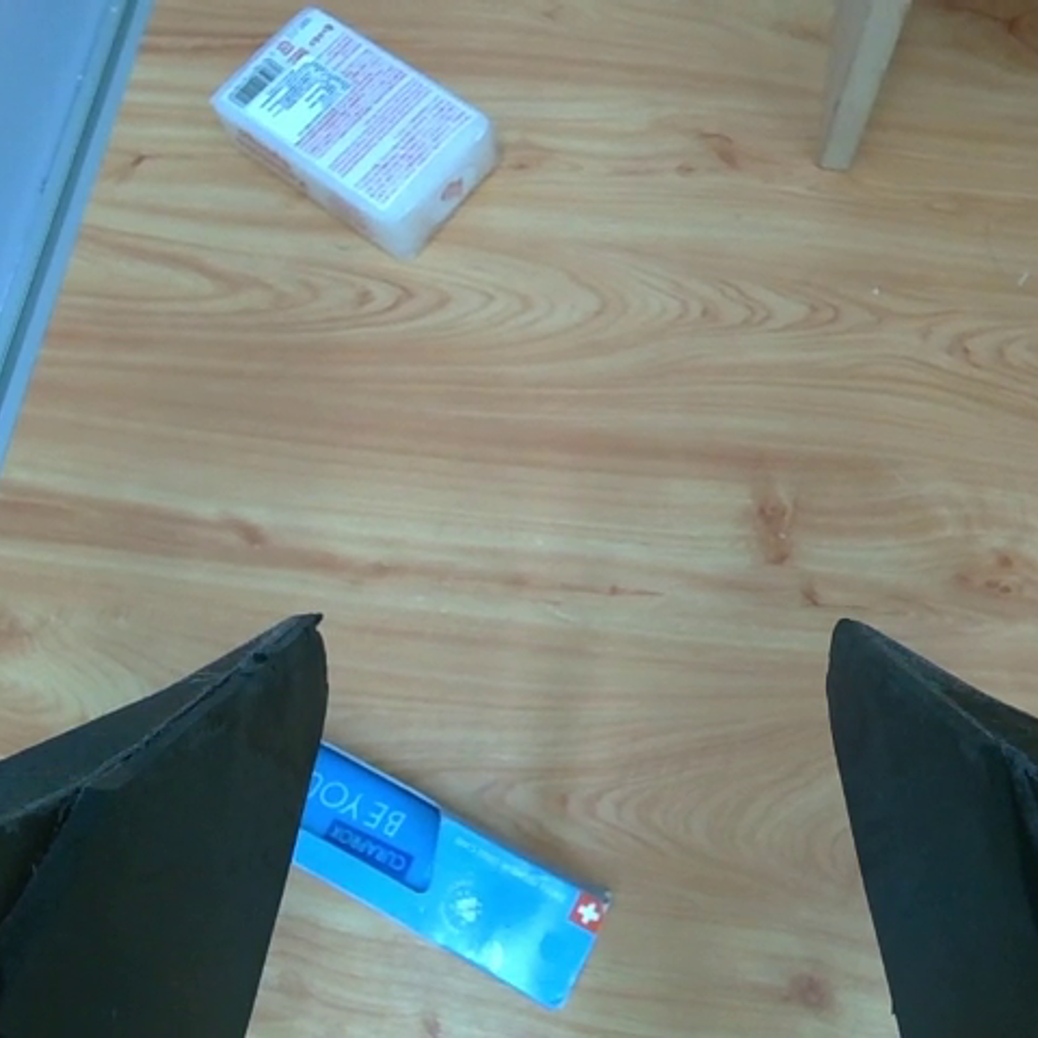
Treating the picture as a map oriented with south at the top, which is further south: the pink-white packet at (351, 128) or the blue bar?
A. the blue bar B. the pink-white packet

B.

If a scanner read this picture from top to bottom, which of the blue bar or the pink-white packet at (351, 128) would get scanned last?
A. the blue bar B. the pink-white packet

A.

